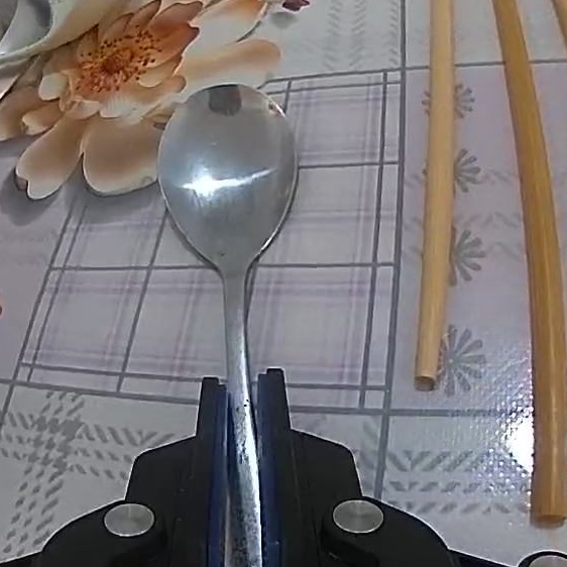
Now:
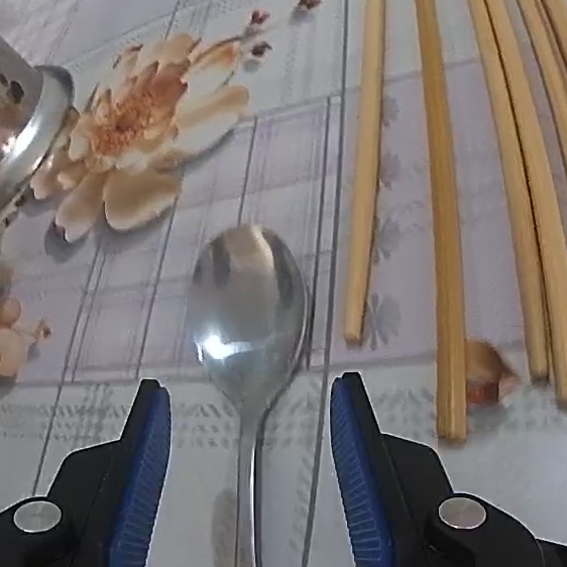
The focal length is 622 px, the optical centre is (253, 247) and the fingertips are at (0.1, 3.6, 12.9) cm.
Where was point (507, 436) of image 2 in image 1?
out of view
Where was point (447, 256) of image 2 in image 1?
[543, 290]
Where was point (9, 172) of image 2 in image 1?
out of view
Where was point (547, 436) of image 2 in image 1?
out of view
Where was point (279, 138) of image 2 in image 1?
[321, 110]
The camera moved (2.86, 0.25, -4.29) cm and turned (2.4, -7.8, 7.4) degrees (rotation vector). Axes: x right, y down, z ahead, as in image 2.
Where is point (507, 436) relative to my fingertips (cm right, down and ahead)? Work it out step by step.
Same point in image 1: out of view, so can't triangulate
Depth by eye ≈ 12.4 cm
Right of the camera ≈ 5.6 cm
Down from the camera ≈ 4.1 cm
Offset = (right, down, depth) − fingertips = (5.6, 4.1, 12.4) − (0.1, 3.6, 12.9) = (5.5, 0.5, -0.5) cm
If I closed now, would that point be between the fingertips? no
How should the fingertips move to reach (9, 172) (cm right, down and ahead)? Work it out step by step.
Same point in image 1: out of view, so can't triangulate
Depth by eye ≈ 28.7 cm
Right of the camera ≈ -12.0 cm
Down from the camera ≈ -3.7 cm
Offset = (right, down, depth) − fingertips = (-12.0, -3.7, 28.7) − (0.1, 3.6, 12.9) = (-12.1, -7.3, 15.8) cm
If I closed now, would that point be between the fingertips? no
